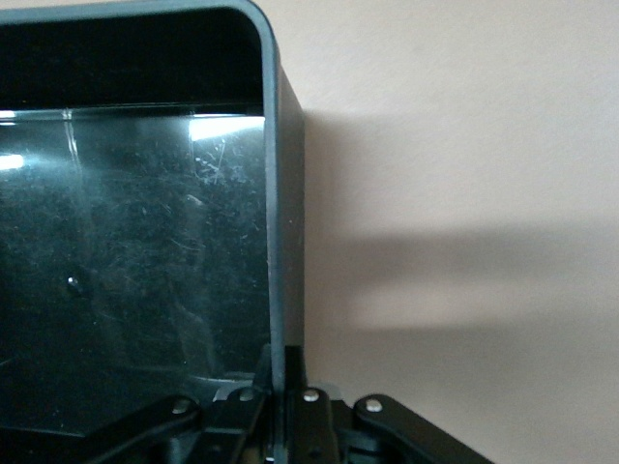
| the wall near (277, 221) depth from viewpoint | 4 in |
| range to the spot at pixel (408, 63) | 8 in |
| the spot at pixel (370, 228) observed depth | 9 in |
